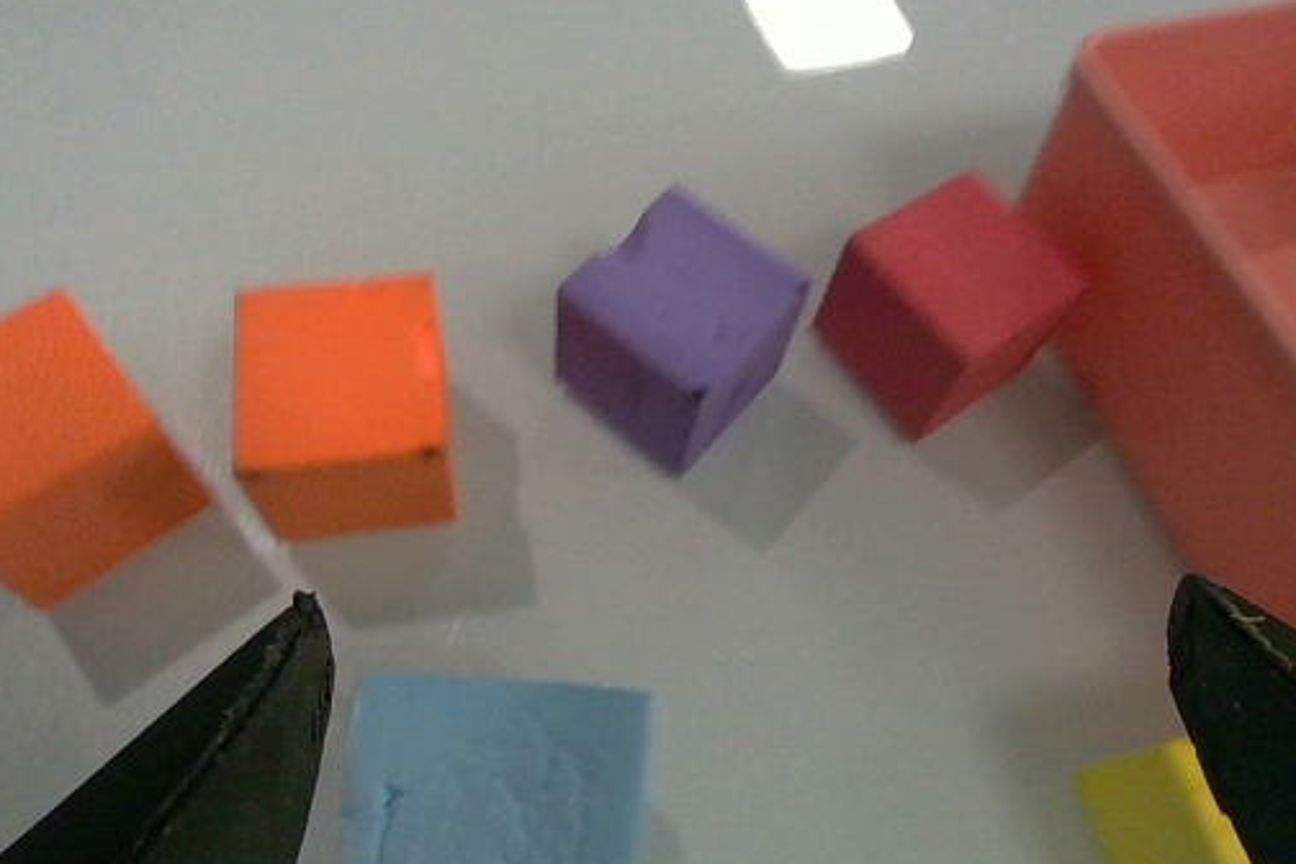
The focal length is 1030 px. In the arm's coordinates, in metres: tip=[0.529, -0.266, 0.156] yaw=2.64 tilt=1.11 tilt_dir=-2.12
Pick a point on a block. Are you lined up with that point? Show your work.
Block: pixel (32, 453)
Spot straight below the gripper: (606, 808)
Gap right in the picture ≈ -0.153 m
Gap up in the picture ≈ 0.094 m
Picture right, in the arm's axes = (cos(yaw), sin(yaw)) = (cos(2.64), sin(2.64)) = (-0.877, 0.481)
Picture up, in the arm's axes = (-sin(yaw), cos(yaw)) = (-0.481, -0.877)
Move = gap right · picture right + gap up · picture up = -0.153 · (-0.877, 0.481) + 0.094 · (-0.481, -0.877) = (0.089, -0.156) m
Target = tip + move = (0.529, -0.266) + (0.089, -0.156) = (0.618, -0.422) m
Distance to move = √(0.089² + (-0.156)²) = 0.180 m
Lined up (within 0.02 m)? 0.180 ≥ 0.02, so no
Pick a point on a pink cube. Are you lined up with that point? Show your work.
Pink cube: pixel (947, 294)
Spot straight below the gripper: (606, 808)
Gap right in the picture ≈ 0.112 m
Gap up in the picture ≈ 0.168 m
Picture right, in the arm's axes = (cos(yaw), sin(yaw)) = (cos(2.64), sin(2.64)) = (-0.877, 0.481)
Picture up, in the arm's axes = (-sin(yaw), cos(yaw)) = (-0.481, -0.877)
Move = gap right · picture right + gap up · picture up = 0.112 · (-0.877, 0.481) + 0.168 · (-0.481, -0.877) = (-0.179, -0.093) m
Target = tip + move = (0.529, -0.266) + (-0.179, -0.093) = (0.350, -0.359) m
Distance to move = √((-0.179)² + (-0.093)²) = 0.202 m
Lined up (within 0.02 m)? 0.202 ≥ 0.02, so no
